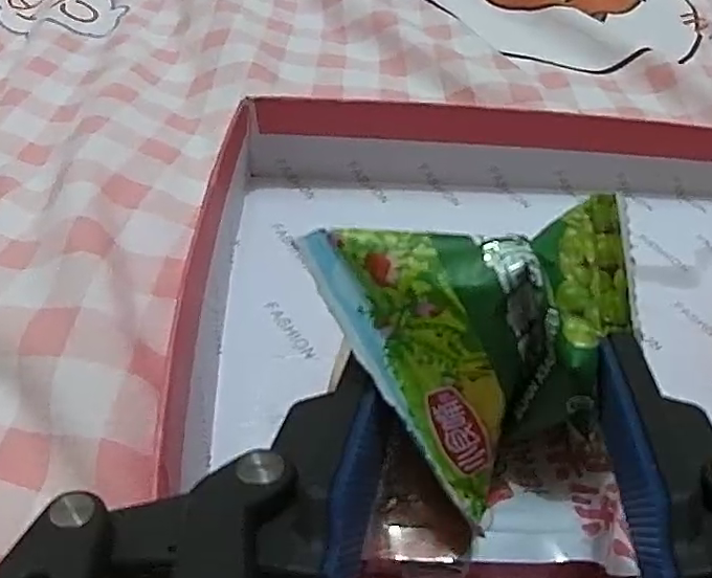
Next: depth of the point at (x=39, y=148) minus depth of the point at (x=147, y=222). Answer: 1.5 inches
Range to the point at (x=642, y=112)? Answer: 12.5 inches
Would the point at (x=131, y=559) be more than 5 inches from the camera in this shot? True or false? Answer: false
